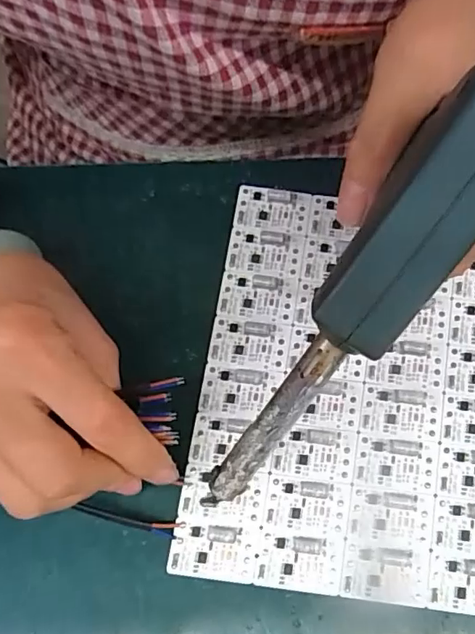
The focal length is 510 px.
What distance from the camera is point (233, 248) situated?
0.951 ft

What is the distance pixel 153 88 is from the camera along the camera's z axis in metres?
0.281

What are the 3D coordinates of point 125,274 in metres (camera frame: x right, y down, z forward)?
(-0.054, -0.018, 0.292)

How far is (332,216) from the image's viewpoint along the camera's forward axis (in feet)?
0.943

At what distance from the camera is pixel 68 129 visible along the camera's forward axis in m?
0.418

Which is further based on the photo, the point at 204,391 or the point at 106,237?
the point at 106,237

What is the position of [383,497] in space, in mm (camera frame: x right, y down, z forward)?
(69, 86, 225)

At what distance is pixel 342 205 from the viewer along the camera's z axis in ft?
0.705

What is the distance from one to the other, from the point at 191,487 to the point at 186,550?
29 millimetres

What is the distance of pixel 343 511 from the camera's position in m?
0.225

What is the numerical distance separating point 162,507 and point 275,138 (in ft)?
0.789

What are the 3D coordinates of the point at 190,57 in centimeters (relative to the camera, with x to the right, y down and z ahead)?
(-1.5, -10.5, 24.8)

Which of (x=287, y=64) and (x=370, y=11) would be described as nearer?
(x=370, y=11)

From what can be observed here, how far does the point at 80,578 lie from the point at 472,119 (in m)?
0.241

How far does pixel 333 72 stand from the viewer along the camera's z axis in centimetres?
30.3

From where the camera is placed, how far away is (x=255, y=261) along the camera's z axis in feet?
0.936

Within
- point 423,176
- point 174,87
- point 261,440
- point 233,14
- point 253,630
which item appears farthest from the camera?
point 174,87

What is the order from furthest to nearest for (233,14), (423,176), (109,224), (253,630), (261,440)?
(109,224), (233,14), (253,630), (261,440), (423,176)

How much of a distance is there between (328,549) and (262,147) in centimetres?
25.6

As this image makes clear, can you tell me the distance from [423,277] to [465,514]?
0.434 ft

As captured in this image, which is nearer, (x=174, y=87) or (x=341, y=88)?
(x=174, y=87)

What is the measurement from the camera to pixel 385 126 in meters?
0.197

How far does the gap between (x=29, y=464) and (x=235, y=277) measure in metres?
0.135
